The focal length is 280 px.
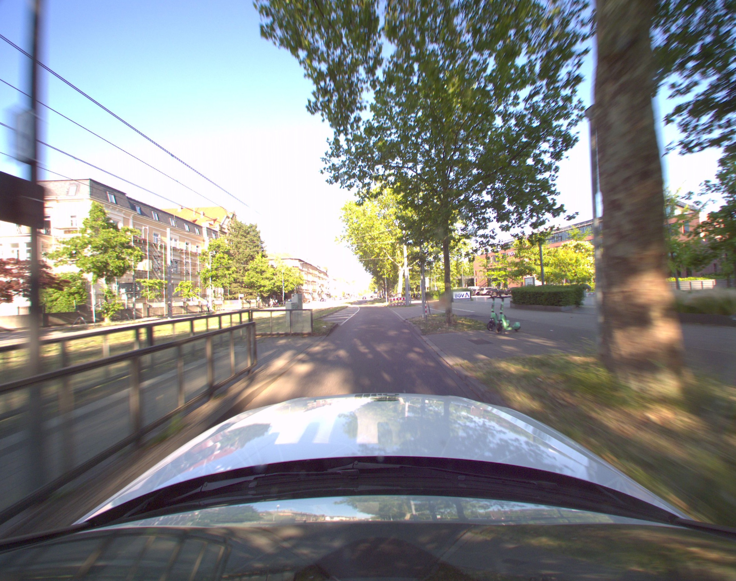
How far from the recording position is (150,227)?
149ft

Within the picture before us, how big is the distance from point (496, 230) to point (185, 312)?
43806mm

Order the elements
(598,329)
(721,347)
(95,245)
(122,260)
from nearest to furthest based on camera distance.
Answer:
(721,347) → (598,329) → (95,245) → (122,260)

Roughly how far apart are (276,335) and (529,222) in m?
10.4

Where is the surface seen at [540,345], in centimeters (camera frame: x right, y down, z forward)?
(400, 135, 658)

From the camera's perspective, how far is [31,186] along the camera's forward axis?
6.81 feet

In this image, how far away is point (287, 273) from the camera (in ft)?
234

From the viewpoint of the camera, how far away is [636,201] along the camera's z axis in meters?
3.01

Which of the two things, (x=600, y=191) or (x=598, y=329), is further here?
(x=598, y=329)

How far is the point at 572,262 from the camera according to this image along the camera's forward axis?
34279 millimetres

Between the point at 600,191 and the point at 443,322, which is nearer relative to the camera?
the point at 600,191

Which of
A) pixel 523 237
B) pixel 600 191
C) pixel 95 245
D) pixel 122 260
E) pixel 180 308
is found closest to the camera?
pixel 600 191

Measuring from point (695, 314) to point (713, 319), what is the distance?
472 mm

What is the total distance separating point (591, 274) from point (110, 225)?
52.4 metres

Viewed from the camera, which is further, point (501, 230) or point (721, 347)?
point (501, 230)

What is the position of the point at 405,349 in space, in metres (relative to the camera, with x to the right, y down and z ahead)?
(0.86, 1.57, 7.23)

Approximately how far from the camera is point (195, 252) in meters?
55.3

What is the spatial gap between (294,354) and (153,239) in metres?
53.8

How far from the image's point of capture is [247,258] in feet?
217

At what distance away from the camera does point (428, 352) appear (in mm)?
6800

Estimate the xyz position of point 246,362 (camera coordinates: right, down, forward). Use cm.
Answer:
(-230, 131, 501)

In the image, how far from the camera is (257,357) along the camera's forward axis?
538cm

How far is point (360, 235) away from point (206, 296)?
1638 inches
